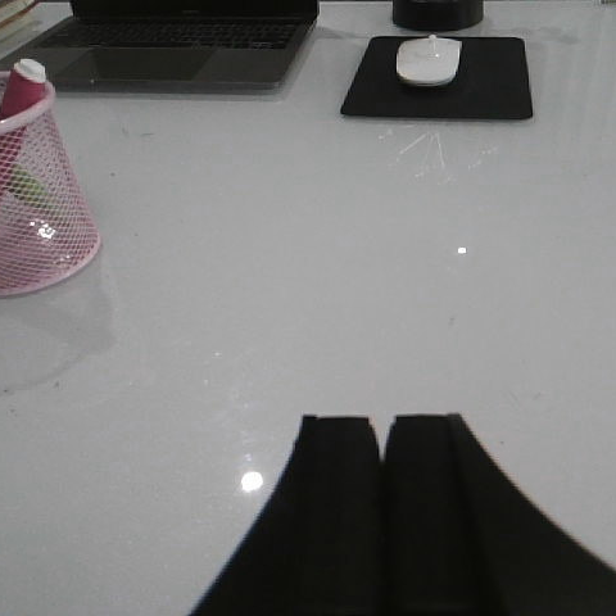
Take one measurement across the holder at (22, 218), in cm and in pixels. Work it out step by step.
Actual size ≈ 12.8 cm
Edge pixels: (33, 59), (33, 291)
Apparent size = 291 − 59 = 232 px
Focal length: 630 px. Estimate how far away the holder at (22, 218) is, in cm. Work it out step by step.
Depth = focal length × actual size ÷ apparent size = 630 × 12.8 ÷ 232 = 34.8 cm
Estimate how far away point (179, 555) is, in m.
0.243
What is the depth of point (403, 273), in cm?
37.3
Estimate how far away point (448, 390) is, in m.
0.301
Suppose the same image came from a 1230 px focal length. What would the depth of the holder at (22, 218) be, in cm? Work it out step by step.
Depth = focal length × actual size ÷ apparent size = 1230 × 12.8 ÷ 232 = 67.9 cm
